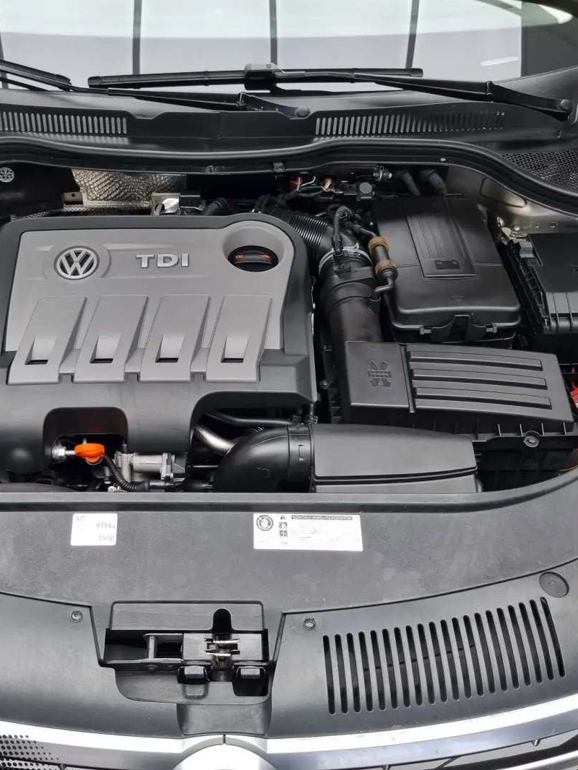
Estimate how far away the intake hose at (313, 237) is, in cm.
126.0
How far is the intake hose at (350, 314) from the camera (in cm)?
117.0
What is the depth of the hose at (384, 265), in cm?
118.0
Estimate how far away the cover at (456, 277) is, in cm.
125.5
